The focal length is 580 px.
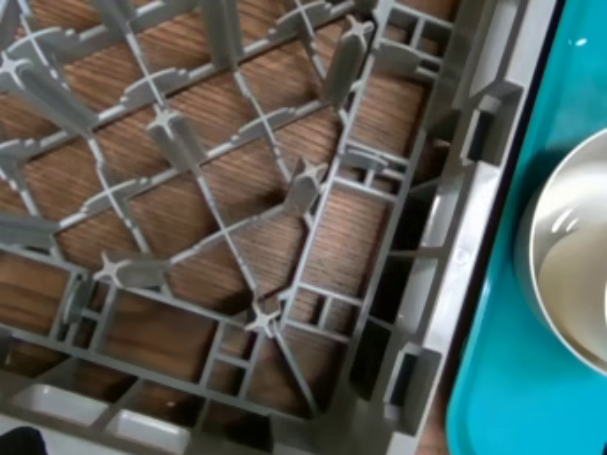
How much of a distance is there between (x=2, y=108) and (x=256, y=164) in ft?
0.401

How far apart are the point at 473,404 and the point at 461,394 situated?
0.057 ft

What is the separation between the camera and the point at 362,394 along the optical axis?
241 millimetres

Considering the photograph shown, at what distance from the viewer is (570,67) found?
30.0 cm

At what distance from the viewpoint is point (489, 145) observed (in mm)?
201

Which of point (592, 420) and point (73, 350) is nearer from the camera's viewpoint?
point (73, 350)

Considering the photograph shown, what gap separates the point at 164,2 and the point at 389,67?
111mm

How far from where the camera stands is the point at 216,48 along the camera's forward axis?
0.257m

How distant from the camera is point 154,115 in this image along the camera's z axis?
286 mm

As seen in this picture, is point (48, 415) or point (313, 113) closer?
point (48, 415)

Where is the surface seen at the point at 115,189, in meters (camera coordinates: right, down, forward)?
(-0.087, -0.017, 0.270)

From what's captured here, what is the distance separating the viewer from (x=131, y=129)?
28.5cm

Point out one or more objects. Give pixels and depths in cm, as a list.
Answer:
- dish rack (115, 203): 27.0 cm

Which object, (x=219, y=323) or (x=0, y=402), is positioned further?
(x=219, y=323)

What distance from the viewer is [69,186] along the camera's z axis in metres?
0.282

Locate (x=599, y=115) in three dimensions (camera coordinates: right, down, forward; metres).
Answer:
(0.157, -0.059, 0.300)

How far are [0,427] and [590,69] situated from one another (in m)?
0.311

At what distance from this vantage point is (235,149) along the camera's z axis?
288 mm
